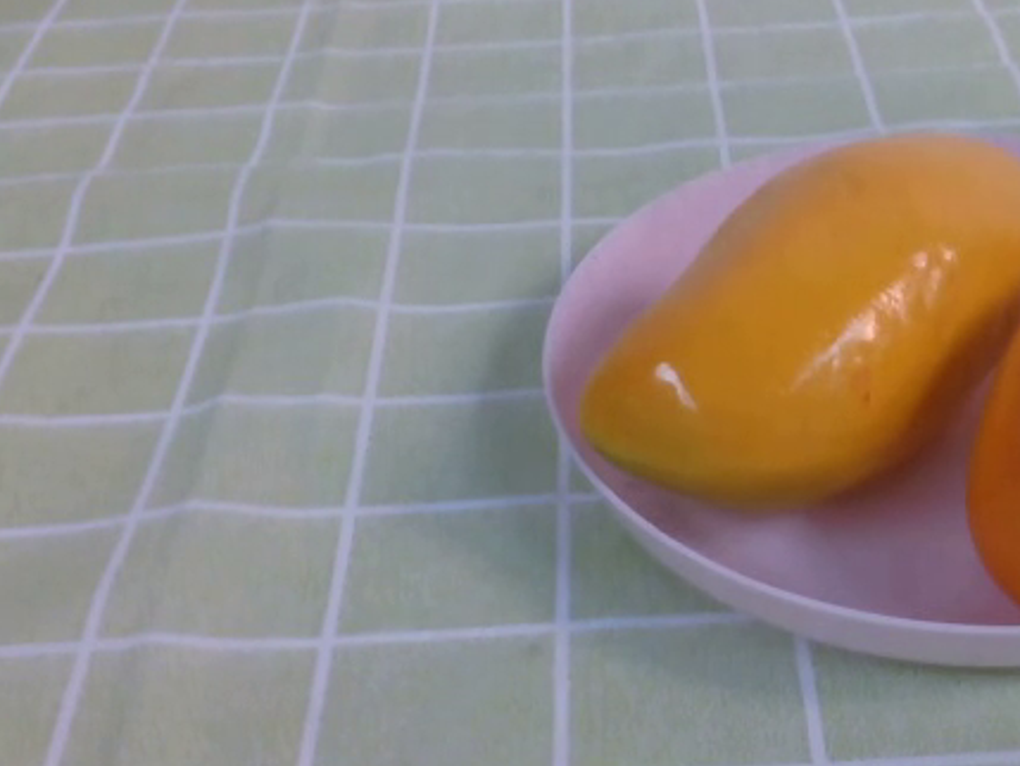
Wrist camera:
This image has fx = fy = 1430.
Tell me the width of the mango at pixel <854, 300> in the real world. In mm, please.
Maybe 63 mm.
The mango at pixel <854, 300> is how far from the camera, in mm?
Maybe 277 mm.
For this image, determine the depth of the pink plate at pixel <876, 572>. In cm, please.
29.0 cm from the camera.
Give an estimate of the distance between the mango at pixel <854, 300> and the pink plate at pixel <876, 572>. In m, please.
0.055 m
